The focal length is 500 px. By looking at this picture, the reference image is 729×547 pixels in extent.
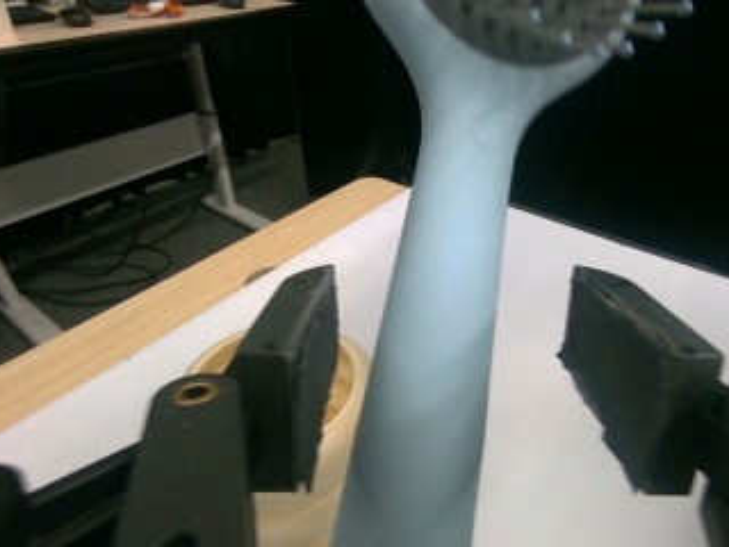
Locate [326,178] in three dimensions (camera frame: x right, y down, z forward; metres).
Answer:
(-0.123, -0.319, 1.690)

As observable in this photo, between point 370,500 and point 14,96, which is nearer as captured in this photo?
point 370,500

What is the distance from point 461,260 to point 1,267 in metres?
1.665

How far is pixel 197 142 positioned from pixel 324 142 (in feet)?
1.690

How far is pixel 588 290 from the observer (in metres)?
0.092

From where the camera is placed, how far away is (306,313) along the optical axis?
8.4 centimetres

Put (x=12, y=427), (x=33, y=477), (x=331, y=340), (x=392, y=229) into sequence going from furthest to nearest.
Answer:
(x=392, y=229) → (x=12, y=427) → (x=33, y=477) → (x=331, y=340)

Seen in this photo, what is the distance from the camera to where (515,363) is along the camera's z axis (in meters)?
0.374

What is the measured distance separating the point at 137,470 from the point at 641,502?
12.39 inches

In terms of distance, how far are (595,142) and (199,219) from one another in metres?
1.541

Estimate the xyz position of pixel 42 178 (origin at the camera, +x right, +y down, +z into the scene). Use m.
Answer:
(-0.914, -0.270, 1.492)

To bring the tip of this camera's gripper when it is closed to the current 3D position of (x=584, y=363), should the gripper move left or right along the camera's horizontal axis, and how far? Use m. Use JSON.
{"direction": "right", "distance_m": 0.023}

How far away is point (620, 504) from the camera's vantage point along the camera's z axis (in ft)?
0.915

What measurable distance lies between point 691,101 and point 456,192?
28.76 inches

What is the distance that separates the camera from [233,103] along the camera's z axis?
212.6 cm

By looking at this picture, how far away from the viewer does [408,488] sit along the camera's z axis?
0.341ft

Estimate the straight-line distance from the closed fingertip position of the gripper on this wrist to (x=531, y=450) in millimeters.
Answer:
244

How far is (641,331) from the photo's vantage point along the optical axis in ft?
0.247

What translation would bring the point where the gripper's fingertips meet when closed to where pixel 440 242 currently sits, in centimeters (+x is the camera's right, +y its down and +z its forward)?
(-0.2, -1.5, 0.1)

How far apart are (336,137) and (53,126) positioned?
2.689 feet

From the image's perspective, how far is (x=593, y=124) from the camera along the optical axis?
0.752 metres

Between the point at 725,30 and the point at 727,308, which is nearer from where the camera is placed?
the point at 727,308

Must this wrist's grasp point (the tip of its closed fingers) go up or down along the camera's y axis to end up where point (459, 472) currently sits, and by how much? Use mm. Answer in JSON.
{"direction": "down", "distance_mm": 36}

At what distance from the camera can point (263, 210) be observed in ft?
6.563

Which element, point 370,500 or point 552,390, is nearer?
point 370,500

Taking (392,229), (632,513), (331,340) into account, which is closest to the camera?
(331,340)

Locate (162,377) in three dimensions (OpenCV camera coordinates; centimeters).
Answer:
(-14.9, 7.7, 38.2)
